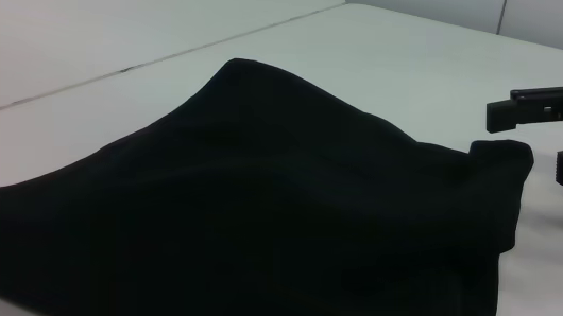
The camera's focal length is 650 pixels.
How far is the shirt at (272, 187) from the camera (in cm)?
37.7
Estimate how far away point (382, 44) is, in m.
0.746
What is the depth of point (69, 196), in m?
0.341
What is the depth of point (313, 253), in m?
0.330
